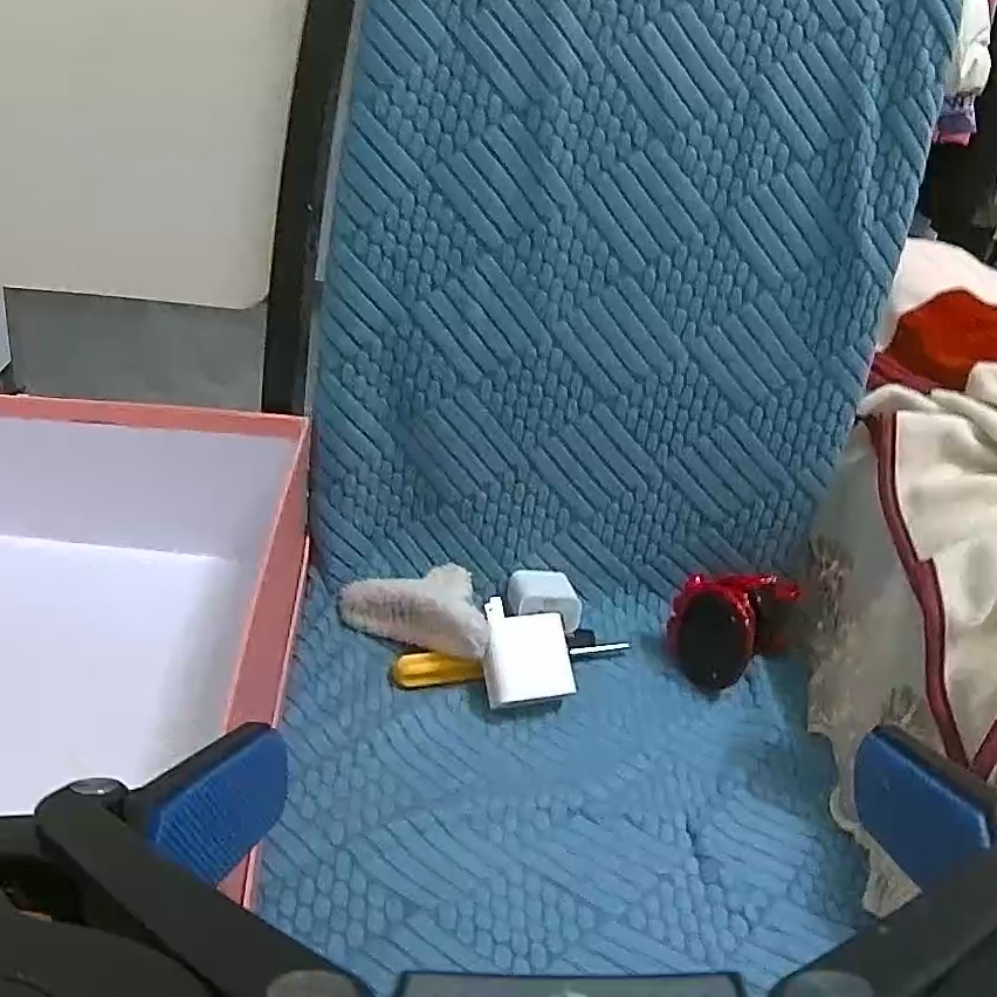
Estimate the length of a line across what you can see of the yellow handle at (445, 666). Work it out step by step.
Physical span ≈ 5.7 cm
Edge pixels: (391, 673), (480, 662)
Span in pixels = √((480 − 391)² + (673 − 662)²) = 90 px
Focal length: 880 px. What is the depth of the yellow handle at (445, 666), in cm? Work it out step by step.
Distance from the camera = focal length × physical span ÷ span in pixels = 880 × 5.7 ÷ 90 = 55.7 cm
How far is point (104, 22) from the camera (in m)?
0.43
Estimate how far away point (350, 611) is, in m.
0.57
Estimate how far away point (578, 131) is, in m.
0.48
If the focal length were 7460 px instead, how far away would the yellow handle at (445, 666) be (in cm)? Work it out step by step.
Distance from the camera = focal length × physical span ÷ span in pixels = 7460 × 5.7 ÷ 90 = 472.5 cm
